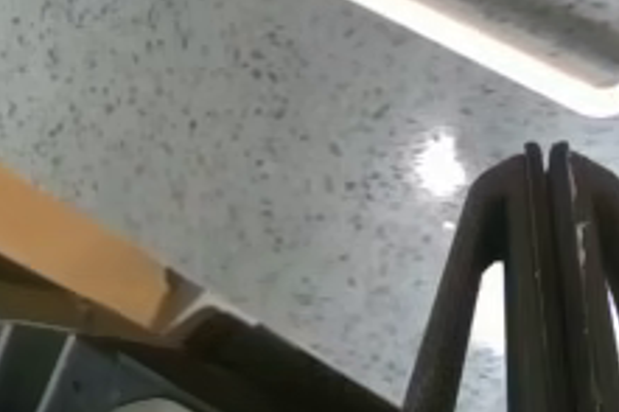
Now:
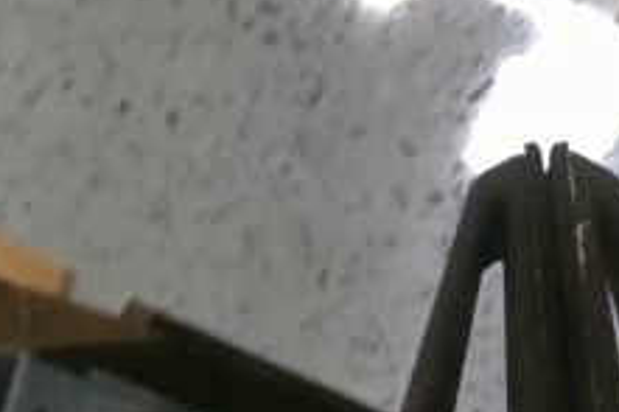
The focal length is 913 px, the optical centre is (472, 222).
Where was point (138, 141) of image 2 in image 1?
[170, 141]
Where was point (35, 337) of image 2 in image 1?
[84, 326]
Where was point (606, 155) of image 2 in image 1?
[457, 158]
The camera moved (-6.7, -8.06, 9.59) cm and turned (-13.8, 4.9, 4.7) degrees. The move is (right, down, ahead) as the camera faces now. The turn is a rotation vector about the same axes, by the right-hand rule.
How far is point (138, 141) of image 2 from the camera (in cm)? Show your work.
Same point in image 1: (170, 141)
Lens distortion: small
Without the rotation = (170, 141) rotated by (13.8, -4.9, -4.7) degrees = (47, -66)
Parallax in y = -66 − 141 = -207 px
Pixels from centre = -66 − 222 = -288 px
Depth = (focal length × move down − pixels from centre × move ahead) ÷ parallax = (913 × (-8.06) − (-288) × 9.59) ÷ (-207) = (-7358.78 − (-2761.92)) ÷ (-207) = -4596.86 ÷ (-207) = 22.2 cm
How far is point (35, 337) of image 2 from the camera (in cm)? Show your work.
Same point in image 1: (84, 326)
Lens distortion: small
Without the rotation = (84, 326) rotated by (13.8, -4.9, -4.7) degrees = (-10, 141)
Parallax in y = 141 − 337 = -196 px
Pixels from centre = 141 − 222 = -81 px
Depth = (focal length × move down − pixels from centre × move ahead) ÷ parallax = (913 × (-8.06) − (-81) × 9.59) ÷ (-196) = (-7358.78 − (-776.79)) ÷ (-196) = -6581.99 ÷ (-196) = 33.6 cm
